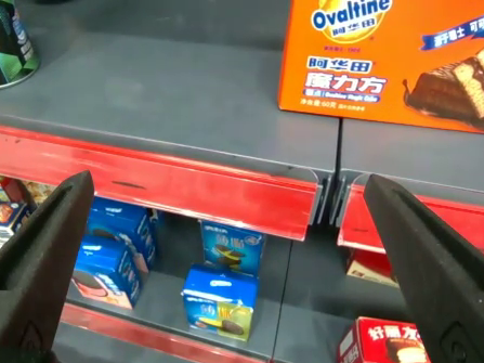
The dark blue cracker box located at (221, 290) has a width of 9.8cm.
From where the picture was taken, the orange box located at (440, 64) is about 20.8cm away.
